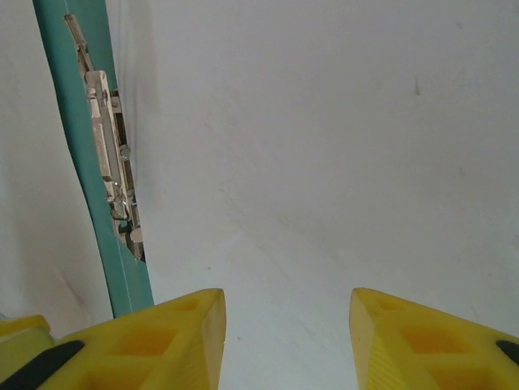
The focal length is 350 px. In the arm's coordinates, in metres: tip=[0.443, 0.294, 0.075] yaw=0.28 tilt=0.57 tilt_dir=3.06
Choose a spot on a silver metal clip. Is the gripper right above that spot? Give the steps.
Silver metal clip: at (109, 128)
Spot straight below the gripper: (353, 237)
Error right in the image: about -0.118 m
Error up in the image: about 0.037 m
Image right, in the arm's axes = (cos(yaw), sin(yaw)) = (cos(0.28), sin(0.28)) = (0.961, 0.276)
Image up, in the arm's axes = (-sin(yaw), cos(yaw)) = (-0.276, 0.961)
Move = error right * image right + error up * image up = -0.118 * (0.961, 0.276) + 0.037 * (-0.276, 0.961) = (-0.124, 0.003) m
Target = tip + move = (0.443, 0.294) + (-0.124, 0.003) = (0.319, 0.297) m
Distance to move = sqrt((-0.124)^2 + 0.003^2) = 0.124 m
Lined up (within 0.02 m)? 0.124 >= 0.02, so no
